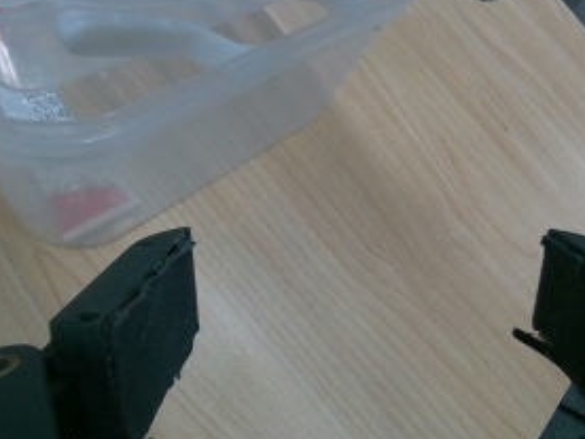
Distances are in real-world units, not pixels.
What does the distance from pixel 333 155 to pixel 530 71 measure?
0.208m

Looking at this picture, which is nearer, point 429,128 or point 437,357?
point 437,357

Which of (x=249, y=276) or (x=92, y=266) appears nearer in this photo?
(x=92, y=266)

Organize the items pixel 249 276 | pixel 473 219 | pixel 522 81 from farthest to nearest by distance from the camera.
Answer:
1. pixel 522 81
2. pixel 473 219
3. pixel 249 276

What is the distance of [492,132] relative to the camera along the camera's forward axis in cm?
31.5

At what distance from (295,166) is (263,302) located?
7.7 centimetres

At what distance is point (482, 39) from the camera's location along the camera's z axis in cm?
34.9

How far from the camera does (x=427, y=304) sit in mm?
248

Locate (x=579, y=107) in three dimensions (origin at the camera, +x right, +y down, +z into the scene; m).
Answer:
(0.236, -0.093, 0.362)

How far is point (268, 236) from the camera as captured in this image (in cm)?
23.3

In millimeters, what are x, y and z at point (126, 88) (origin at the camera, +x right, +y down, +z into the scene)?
(-83, -66, 237)

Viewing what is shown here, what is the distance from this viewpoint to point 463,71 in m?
0.328

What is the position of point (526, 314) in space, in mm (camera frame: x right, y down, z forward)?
(142, 58, 268)

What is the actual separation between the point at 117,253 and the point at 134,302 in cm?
14.5

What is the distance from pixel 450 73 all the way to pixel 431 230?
127 millimetres

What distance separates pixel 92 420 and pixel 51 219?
0.135 metres

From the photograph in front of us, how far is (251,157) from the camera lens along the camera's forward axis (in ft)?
0.797

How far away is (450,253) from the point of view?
0.266 m

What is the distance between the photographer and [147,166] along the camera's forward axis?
0.638 ft

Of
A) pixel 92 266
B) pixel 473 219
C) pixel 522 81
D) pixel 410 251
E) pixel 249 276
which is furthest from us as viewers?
pixel 522 81

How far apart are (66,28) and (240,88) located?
0.141 metres

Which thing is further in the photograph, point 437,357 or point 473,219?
point 473,219

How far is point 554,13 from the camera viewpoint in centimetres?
39.8
